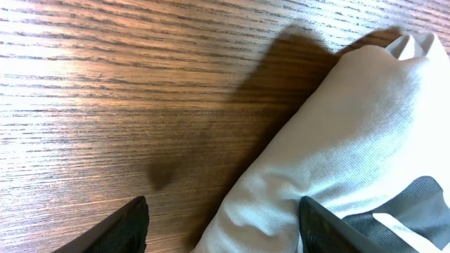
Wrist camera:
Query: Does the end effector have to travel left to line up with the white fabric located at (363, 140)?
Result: No
